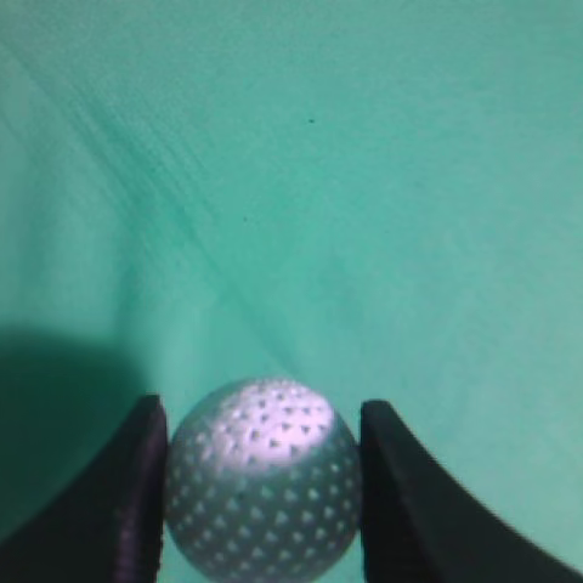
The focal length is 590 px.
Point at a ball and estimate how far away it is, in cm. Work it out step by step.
Pixel: (264, 476)
Edges: (165, 480), (360, 480)
Apparent size = 360 - 165 = 195 px
Real size ≈ 3.5 cm
Distance = focal length · real size / apparent size = 590 · 3.5 / 195 = 10.6 cm
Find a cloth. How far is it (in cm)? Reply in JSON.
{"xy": [465, 243], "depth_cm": 19.8}
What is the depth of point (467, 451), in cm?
18.8
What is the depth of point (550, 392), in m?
0.195
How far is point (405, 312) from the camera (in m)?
0.191
